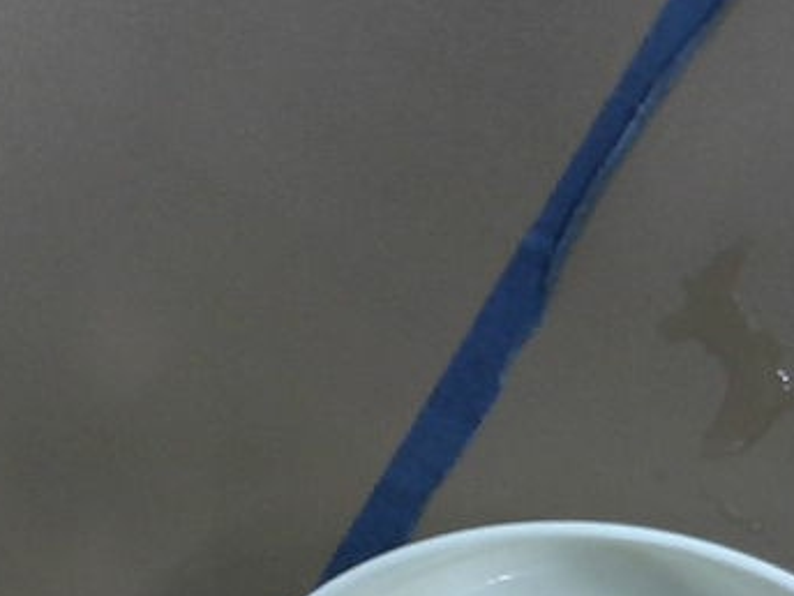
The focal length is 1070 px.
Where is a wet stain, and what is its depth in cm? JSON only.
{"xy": [712, 319], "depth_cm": 17.4}
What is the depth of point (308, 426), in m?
0.187
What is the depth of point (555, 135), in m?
0.175
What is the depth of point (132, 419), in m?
0.192
